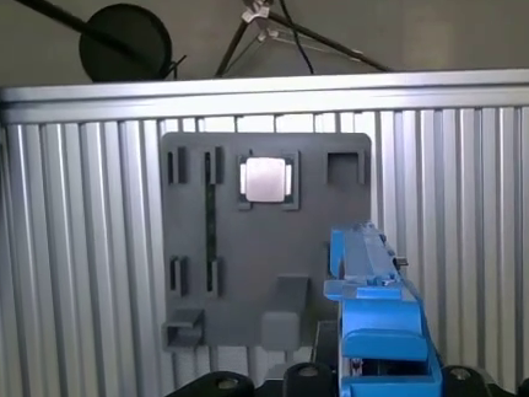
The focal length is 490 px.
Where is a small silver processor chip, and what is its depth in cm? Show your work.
Pixel: (265, 178)
Endpoints: (241, 180), (289, 180)
Span in the image = 289 - 241 = 48 px
True span: about 4.6 cm
Depth = focal length * true span / span in the image = 490 * 4.6 / 48 = 47.0 cm
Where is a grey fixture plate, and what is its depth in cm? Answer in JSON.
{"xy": [219, 257], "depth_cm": 48.3}
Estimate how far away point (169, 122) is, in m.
0.49
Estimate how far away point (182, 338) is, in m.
0.47
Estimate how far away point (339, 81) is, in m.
0.48
